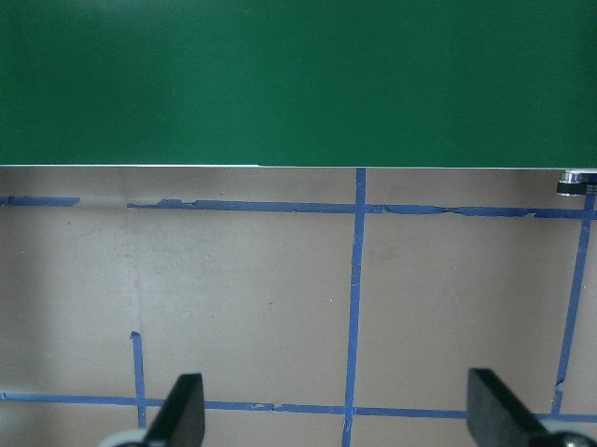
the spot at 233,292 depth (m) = 0.48
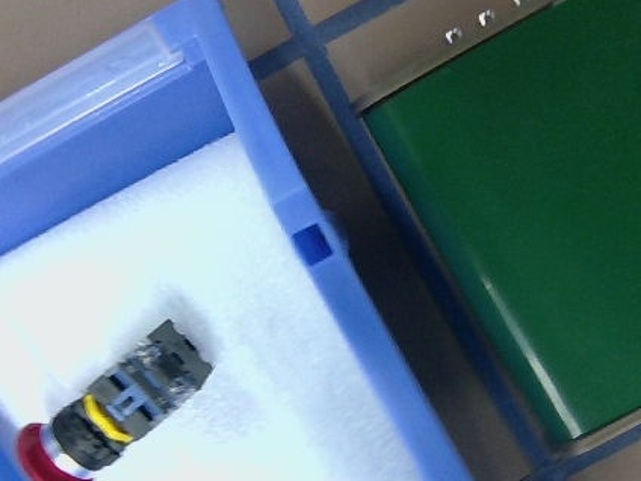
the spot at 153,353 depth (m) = 0.27
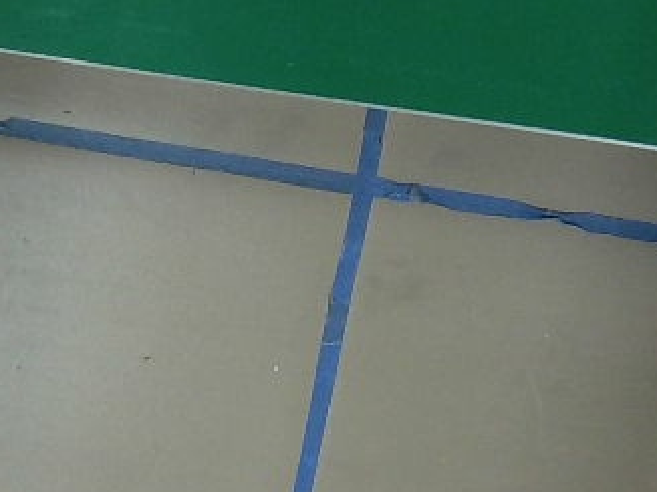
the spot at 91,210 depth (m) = 0.46
